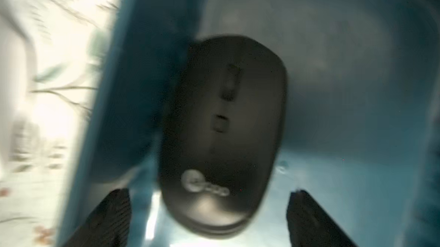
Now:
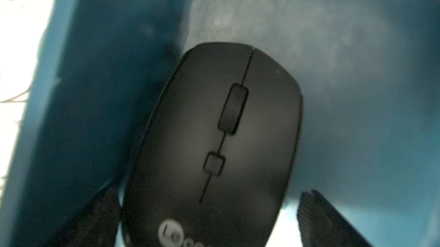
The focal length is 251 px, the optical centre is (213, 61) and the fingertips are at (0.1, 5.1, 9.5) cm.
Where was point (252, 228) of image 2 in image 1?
[256, 171]
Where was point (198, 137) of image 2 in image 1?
[207, 105]
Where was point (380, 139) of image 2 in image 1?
[364, 111]
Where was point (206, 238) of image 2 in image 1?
[220, 180]
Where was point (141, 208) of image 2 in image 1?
[169, 162]
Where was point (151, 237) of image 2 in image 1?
[177, 184]
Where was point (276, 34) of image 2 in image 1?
[273, 28]
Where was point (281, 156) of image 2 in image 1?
[272, 116]
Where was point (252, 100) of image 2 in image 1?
[246, 76]
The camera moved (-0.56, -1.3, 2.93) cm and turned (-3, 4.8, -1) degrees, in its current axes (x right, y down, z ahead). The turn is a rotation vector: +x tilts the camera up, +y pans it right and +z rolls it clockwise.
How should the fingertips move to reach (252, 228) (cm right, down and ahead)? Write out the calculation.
In image 1: (256, 171)
Lens distortion: small
Without the rotation = (256, 171) rotated by (3, -4.8, 1) degrees = (232, 155)
Shift in y = 155 - 228 = -73 px
Pixels from centre = 155 - 61 = 94 px
Depth = (focal length · move down - pixels from centre · move ahead) / shift = (251 · (-1.3) - 94 · 2.93) / (-73) = (-326.3 - 275.42) / (-73) = -601.72 / (-73) = 8.2 cm
Right of the camera ≈ 1.3 cm
Down from the camera ≈ 5.1 cm
Offset = (right, down, depth) - fingertips = (1.3, 5.1, 8.2) - (0.1, 5.1, 9.5) = (1.2, 0.0, -1.3) cm
Would closing now pinch that exact spot? yes
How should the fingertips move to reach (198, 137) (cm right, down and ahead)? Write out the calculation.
In image 1: (207, 105)
Lens distortion: small
Without the rotation = (207, 105) rotated by (3, -4.8, 1) degrees = (185, 91)
Shift in y = 91 - 137 = -46 px
Pixels from centre = 91 - 61 = 30 px
Depth = (focal length · move down - pixels from centre · move ahead) / shift = (251 · (-1.3) - 30 · 2.93) / (-46) = (-326.3 - 87.9) / (-46) = -414.2 / (-46) = 9.0 cm
Right of the camera ≈ -0.5 cm
Down from the camera ≈ 2.5 cm
Offset = (right, down, depth) - fingertips = (-0.5, 2.5, 9.0) - (0.1, 5.1, 9.5) = (-0.6, -2.6, -0.5) cm
Would closing now pinch that exact spot? no
